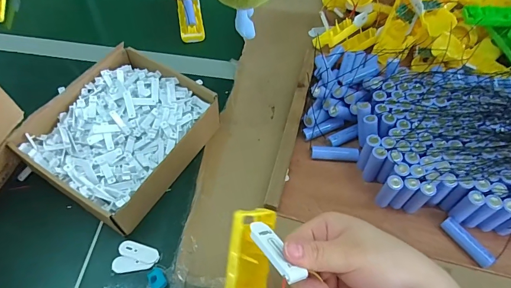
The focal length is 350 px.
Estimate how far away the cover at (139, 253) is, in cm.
42.8
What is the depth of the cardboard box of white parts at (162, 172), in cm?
48.0
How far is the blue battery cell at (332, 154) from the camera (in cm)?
50.2
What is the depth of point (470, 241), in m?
0.42
